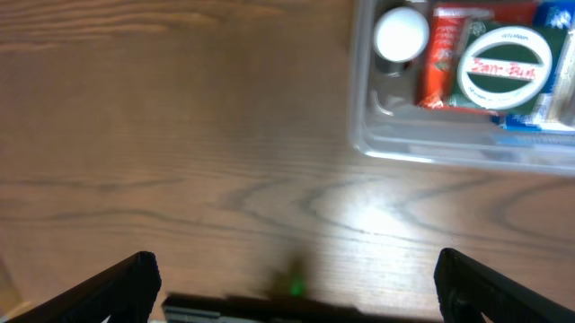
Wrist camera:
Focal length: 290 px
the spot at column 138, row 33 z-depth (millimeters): 335
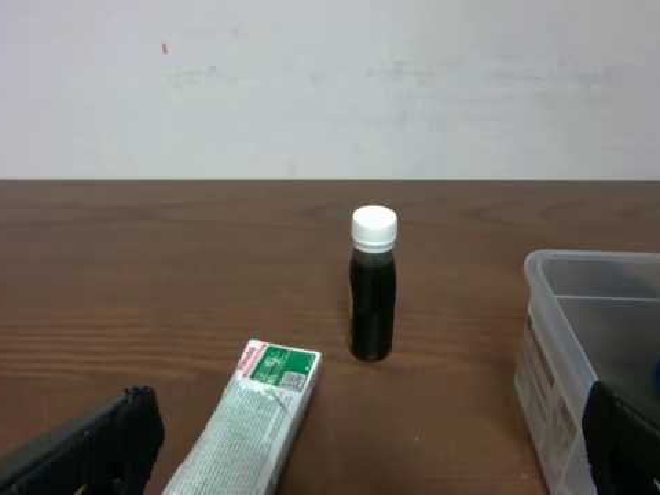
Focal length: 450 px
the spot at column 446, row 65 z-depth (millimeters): 535
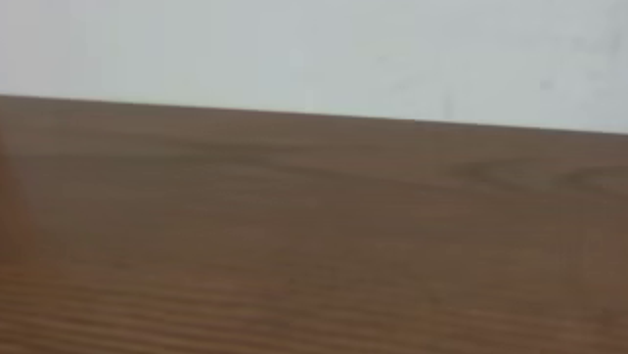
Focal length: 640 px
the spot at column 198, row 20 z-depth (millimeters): 640
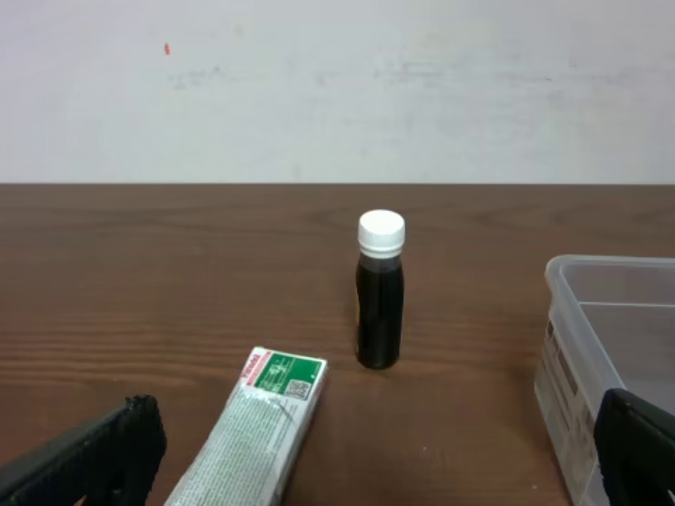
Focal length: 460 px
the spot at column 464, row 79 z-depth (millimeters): 542
